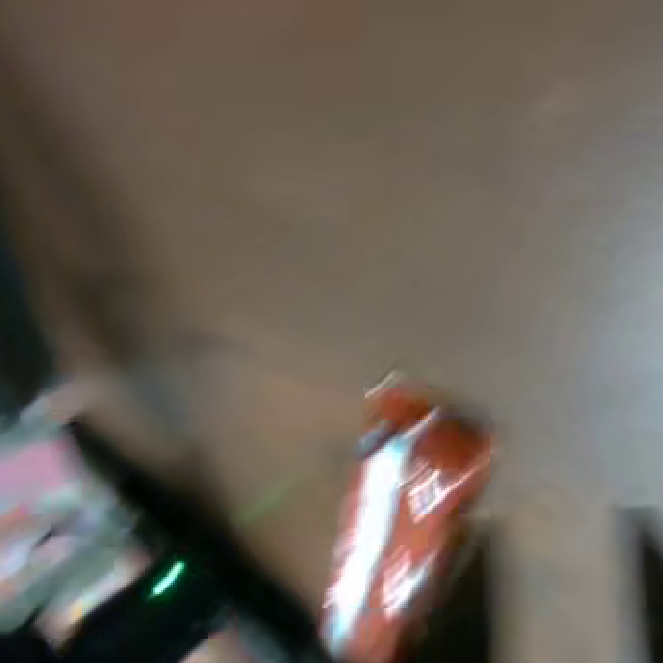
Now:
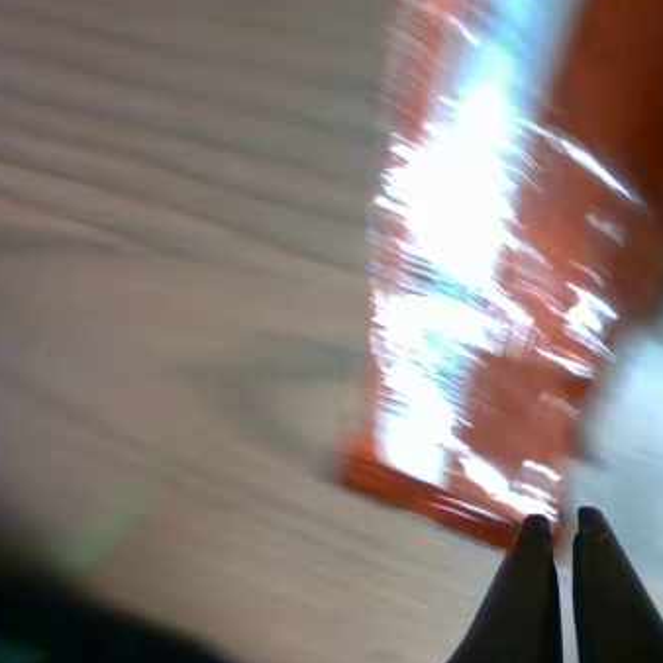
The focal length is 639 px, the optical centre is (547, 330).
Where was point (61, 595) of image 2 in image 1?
[238, 536]
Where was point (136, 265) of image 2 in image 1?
[295, 376]
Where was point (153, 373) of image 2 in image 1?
[298, 429]
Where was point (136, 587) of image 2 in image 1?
[277, 545]
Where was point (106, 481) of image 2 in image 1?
[269, 477]
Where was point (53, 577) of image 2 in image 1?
[236, 524]
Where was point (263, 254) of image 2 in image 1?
[350, 390]
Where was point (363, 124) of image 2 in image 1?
[392, 350]
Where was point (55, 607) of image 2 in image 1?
[234, 542]
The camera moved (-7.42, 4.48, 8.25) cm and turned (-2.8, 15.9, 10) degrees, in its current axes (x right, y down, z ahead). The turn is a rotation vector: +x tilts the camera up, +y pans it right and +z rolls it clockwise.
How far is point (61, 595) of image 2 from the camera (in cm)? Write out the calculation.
Same point in image 1: (238, 536)
Lens distortion: too large to triangulate
Depth: about 26.4 cm
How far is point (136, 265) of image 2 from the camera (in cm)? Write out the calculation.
Same point in image 1: (295, 376)
Lens distortion: small
Without the rotation = (295, 376) rotated by (2.8, -15.9, -10) degrees = (73, 417)
Disparity in y = 417 - 265 = 152 px
Pixels from centre = 417 - 330 = 87 px
Depth = (focal length * move down - pixels from centre * move ahead) / disparity = (639 * 4.48 - 87 * 8.25) / 152 = (2862.72 - 717.75) / 152 = 2144.97 / 152 = 14.1 cm
